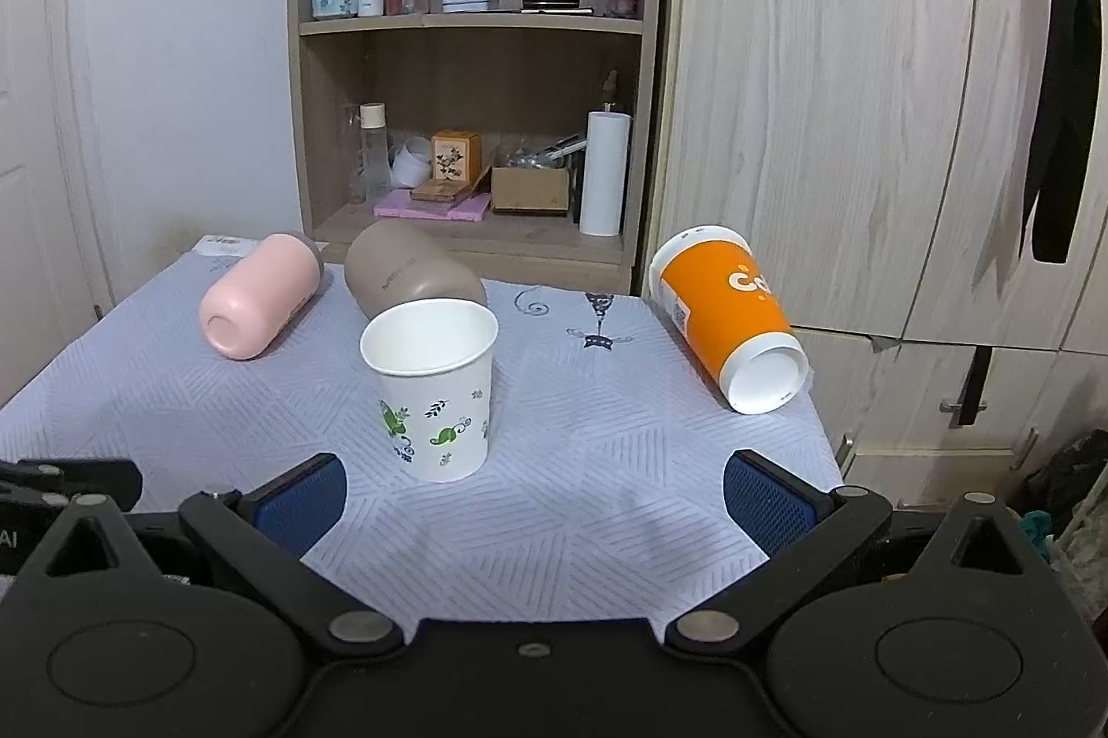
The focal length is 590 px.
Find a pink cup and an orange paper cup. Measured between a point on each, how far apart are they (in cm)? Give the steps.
Pink cup: at (261, 295), depth ≈ 38.5 cm
Orange paper cup: at (730, 315), depth ≈ 37.4 cm
Gap across the image ≈ 32.4 cm
Depth gap = 38.5 - 37.4 = 1.1 cm
Total distance = √(gap across the image² + depth gap²) = √(32.4² + 1.1²) = 32.4 cm
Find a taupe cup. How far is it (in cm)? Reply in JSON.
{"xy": [407, 272], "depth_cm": 37.4}
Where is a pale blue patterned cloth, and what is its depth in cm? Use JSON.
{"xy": [604, 488], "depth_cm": 31.3}
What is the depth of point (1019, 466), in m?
0.825
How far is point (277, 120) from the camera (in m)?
1.114
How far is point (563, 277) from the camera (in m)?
0.797
